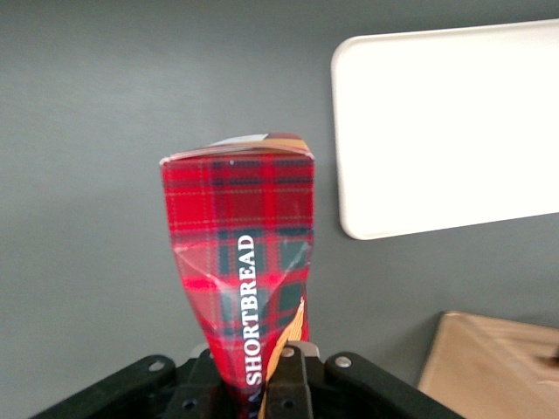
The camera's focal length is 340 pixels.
**Estimate the distance between the camera and the spot at (114, 223). Give it in centimetres. No need to be exact. Leave out the unit.**
44

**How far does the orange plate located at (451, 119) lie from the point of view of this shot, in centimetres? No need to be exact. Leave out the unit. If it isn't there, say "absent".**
absent

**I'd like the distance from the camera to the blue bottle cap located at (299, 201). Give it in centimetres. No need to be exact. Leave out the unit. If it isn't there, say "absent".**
absent

**Locate any box with one point. If it isn't there, say "absent".**
(240, 263)

